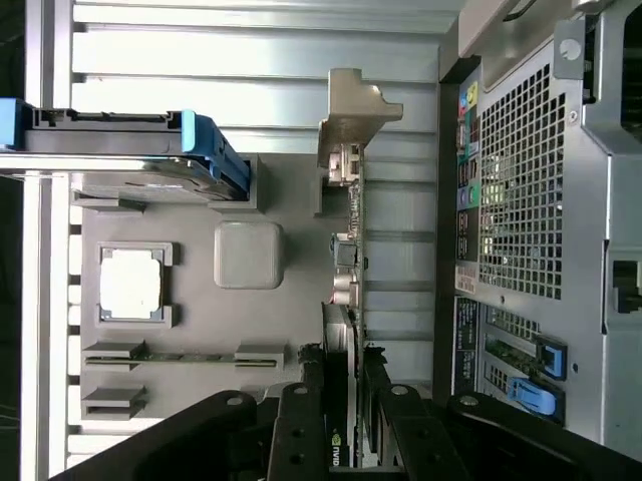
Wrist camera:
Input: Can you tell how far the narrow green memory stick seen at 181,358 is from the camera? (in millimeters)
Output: About 291 mm
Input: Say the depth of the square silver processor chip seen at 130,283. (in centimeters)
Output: About 28.8 cm
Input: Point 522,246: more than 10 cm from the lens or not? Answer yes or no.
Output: Yes
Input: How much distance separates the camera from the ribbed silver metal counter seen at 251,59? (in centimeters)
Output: About 31.0 cm
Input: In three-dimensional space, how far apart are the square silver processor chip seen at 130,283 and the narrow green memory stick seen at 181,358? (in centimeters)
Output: About 6.7 cm
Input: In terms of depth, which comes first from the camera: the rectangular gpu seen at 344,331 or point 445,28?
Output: The rectangular gpu seen at 344,331
